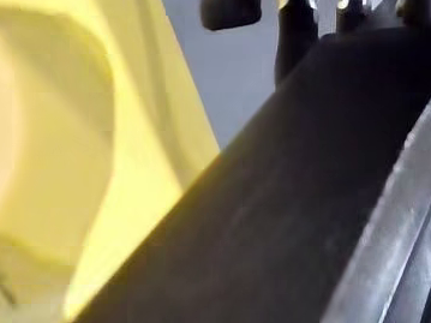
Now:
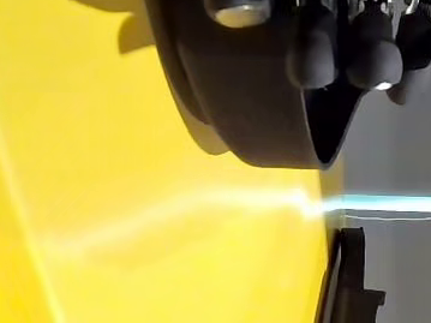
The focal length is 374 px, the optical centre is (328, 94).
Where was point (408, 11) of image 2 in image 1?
on the gripper
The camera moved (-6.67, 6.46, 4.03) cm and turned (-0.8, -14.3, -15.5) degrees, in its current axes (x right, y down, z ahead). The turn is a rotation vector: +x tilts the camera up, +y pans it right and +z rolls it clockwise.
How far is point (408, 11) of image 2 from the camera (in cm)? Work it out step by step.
Same point in image 1: it moves with the camera, so can't triangulate
Estimated depth ≈ 11.8 cm
